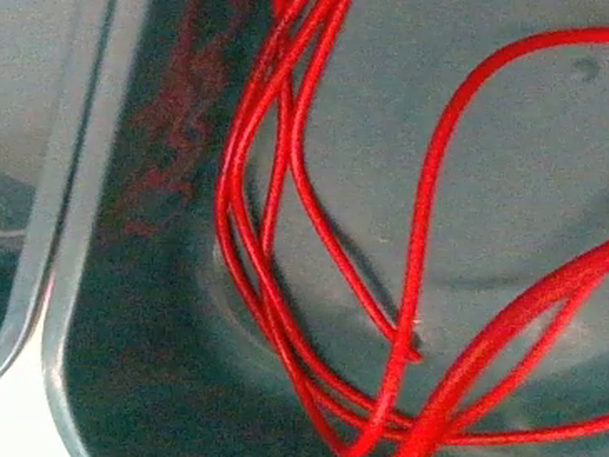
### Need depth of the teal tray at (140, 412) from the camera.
15.0 centimetres

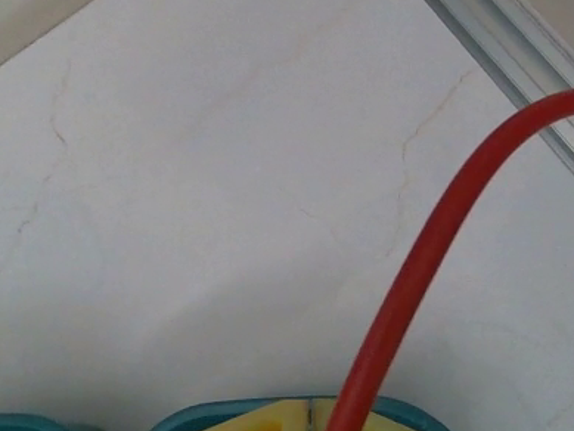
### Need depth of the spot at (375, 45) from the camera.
35.3 centimetres

